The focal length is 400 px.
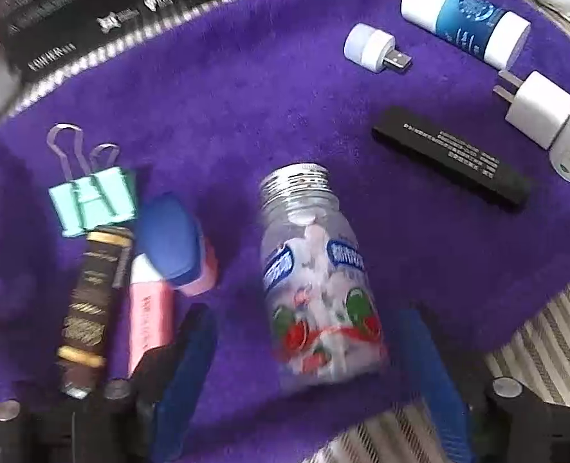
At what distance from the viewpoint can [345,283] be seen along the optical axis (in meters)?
0.13

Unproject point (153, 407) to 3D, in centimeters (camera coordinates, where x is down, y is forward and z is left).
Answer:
(3.6, 7.3, 2.8)

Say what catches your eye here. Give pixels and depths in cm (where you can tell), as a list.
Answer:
- clear candy bottle (318, 278)
- purple towel (253, 85): 21.1 cm

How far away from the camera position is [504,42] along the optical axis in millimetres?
171

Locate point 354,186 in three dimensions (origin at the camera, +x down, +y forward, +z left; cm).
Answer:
(-2.0, 17.9, -3.2)

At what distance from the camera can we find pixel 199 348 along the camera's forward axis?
0.10 m

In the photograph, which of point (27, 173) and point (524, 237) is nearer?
point (524, 237)

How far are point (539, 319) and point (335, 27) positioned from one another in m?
0.20

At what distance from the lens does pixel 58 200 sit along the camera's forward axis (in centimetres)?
17.7

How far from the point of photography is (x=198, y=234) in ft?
0.48

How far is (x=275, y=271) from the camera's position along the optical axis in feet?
0.45

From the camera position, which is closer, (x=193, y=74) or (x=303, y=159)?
(x=303, y=159)

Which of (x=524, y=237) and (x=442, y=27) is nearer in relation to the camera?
(x=524, y=237)

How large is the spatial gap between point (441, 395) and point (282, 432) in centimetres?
8.2

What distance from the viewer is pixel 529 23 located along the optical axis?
0.17 meters

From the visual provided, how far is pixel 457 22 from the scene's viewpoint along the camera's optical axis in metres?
0.19

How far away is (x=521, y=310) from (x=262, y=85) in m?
0.17

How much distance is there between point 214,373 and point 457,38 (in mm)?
218
